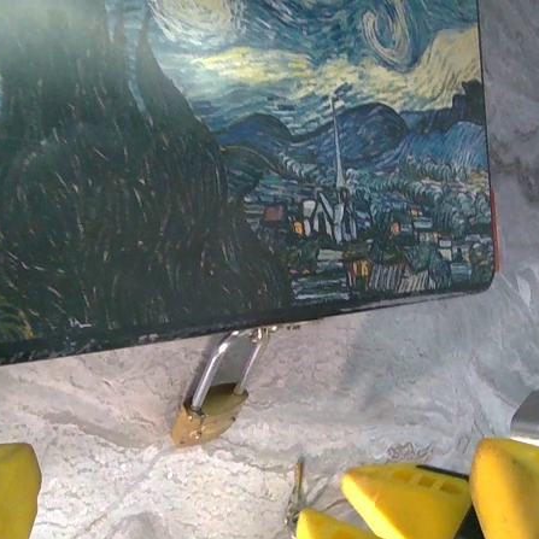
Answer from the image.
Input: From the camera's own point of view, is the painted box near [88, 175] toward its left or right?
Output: left
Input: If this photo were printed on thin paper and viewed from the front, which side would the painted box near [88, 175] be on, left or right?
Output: left
